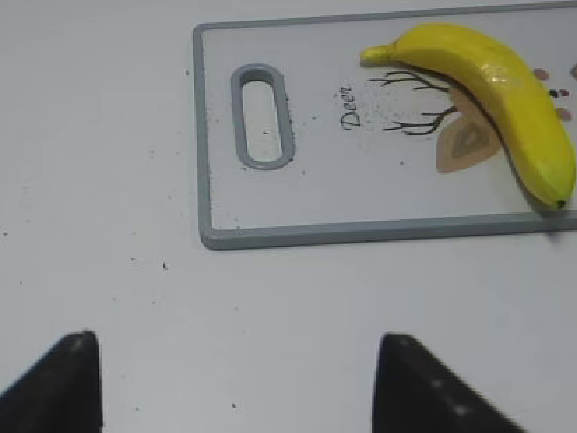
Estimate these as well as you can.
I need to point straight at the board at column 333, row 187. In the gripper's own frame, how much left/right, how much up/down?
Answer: Right by 6.6 cm, down by 7.3 cm.
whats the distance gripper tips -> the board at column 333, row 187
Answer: 33.0 cm.
